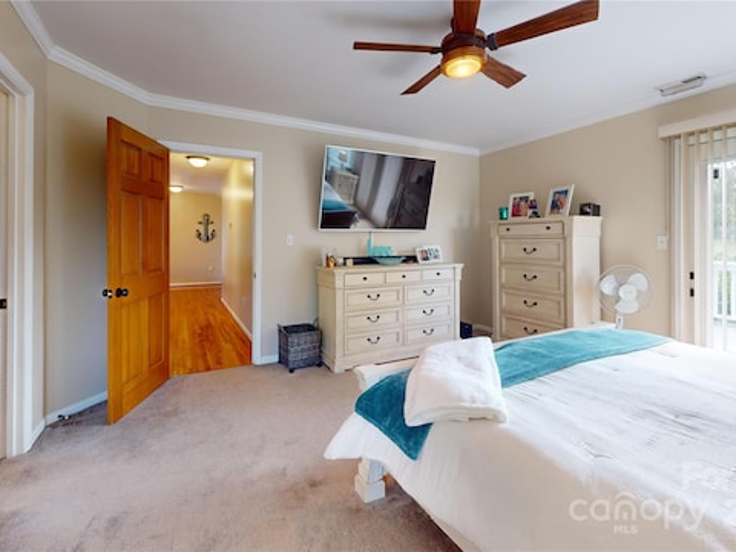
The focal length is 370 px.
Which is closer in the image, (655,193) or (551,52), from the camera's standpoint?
(551,52)

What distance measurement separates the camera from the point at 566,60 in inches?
103

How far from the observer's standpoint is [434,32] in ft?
7.30

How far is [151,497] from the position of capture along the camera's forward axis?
1.65 m

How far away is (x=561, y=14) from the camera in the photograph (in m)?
1.69

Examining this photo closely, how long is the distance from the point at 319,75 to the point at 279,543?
285 cm

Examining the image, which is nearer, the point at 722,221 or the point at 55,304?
the point at 55,304

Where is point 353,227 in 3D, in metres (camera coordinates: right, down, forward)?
(-0.17, -0.52, 3.93)

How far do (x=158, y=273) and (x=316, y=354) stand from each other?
5.11 ft

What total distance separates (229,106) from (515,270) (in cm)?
324

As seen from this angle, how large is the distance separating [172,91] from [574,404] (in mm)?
3460

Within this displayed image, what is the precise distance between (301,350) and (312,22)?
8.34 ft

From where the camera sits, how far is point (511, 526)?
3.18 ft

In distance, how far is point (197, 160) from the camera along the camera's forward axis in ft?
17.1

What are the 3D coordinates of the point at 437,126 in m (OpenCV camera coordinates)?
(0.73, -1.60, 3.97)

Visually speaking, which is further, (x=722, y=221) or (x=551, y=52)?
(x=722, y=221)

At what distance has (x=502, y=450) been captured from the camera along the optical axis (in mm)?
1053

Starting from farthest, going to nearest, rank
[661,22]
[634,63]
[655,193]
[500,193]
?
1. [500,193]
2. [655,193]
3. [634,63]
4. [661,22]

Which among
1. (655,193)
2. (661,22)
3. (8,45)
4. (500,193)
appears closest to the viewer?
(8,45)

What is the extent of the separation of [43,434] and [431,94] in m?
3.67

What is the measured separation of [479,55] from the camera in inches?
73.3

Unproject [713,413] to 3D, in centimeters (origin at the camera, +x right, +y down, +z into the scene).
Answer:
(110, 44, 124)

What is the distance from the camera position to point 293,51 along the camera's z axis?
2372 mm
